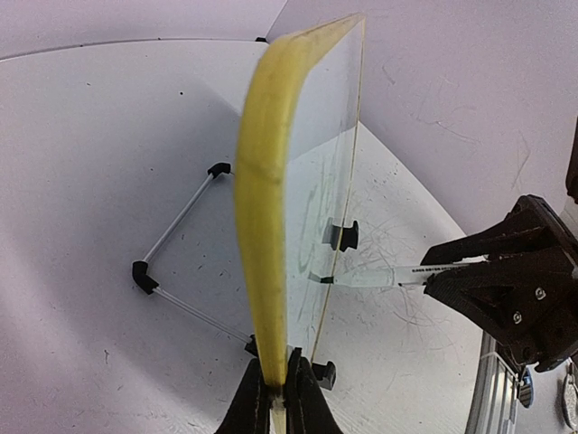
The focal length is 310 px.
Compared with the fingertips, the white marker sits off to the side by 54 mm to the right.
The remaining forward travel before the fingers are even with the white marker is 49 mm.
